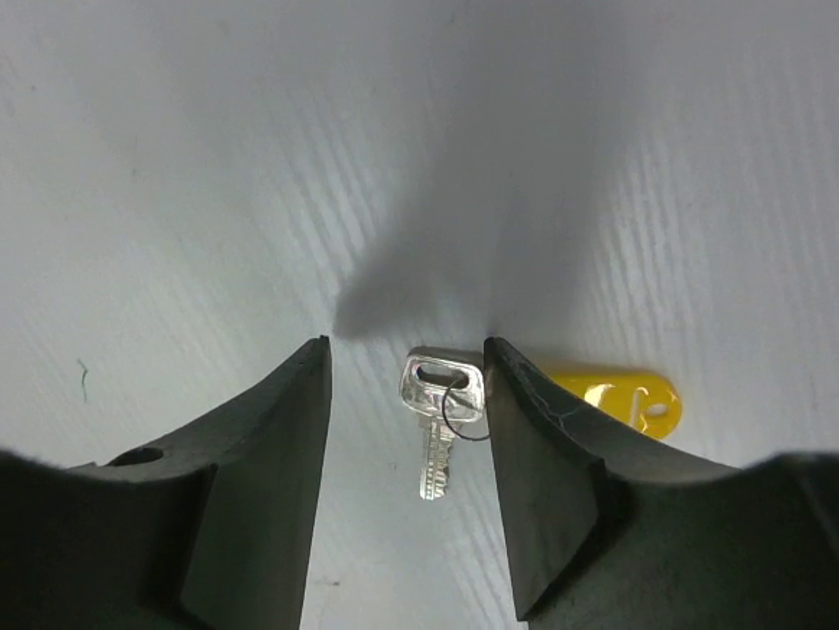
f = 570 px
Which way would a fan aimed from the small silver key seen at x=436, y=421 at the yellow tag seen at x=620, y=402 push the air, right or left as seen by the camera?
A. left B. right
B
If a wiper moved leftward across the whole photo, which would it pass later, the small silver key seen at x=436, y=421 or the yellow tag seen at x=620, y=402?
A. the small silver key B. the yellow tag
A
